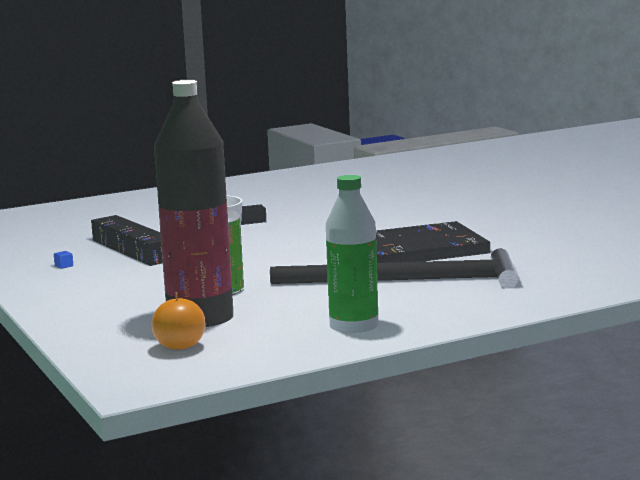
Prompt: Hey, which is nearer the camera, pixel 567,362 or the cube at 63,259?
Response: cube at 63,259

Prompt: how far between the book at 429,243 and the hammer at 412,270
(Unit: cm) Roughly is fine. Number only.
Response: 14

Prompt: Give me the depth of the block at 253,214. (Unit: cm) Roughly is fine. Number only.
Response: 220

Prompt: how far between the cube at 63,259 and the block at 253,214
(Unit: cm) Roughly is fine. Number only.
Response: 36

Prompt: Quick sanity check: the book at 429,243 more than 300 centimetres out from the camera?
Response: no

Prompt: Estimate depth: the hammer at 412,270. (Unit: cm) Roughly is fine. Number only.
Response: 184

Prompt: how much further back is pixel 377,384 compared to pixel 630,302
(Unit: cm) Roughly is fine. Number only.
Response: 155

